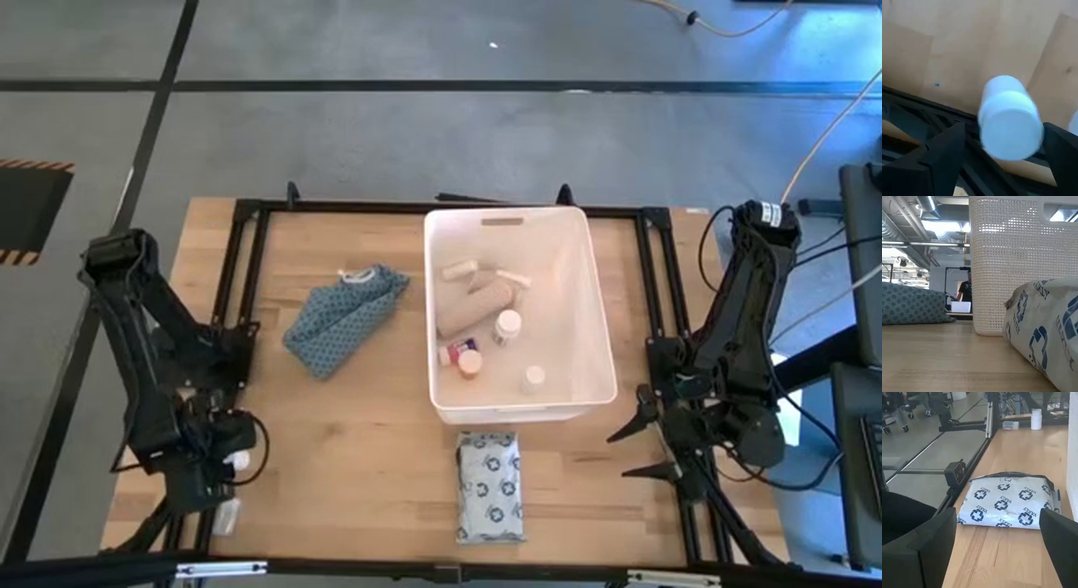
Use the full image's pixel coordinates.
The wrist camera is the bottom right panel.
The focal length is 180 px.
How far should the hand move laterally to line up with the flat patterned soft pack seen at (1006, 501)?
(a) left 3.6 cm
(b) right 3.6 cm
(b) right 3.6 cm
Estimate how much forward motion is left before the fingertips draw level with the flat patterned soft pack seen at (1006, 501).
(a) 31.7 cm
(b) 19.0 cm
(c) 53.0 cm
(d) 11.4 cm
(b) 19.0 cm
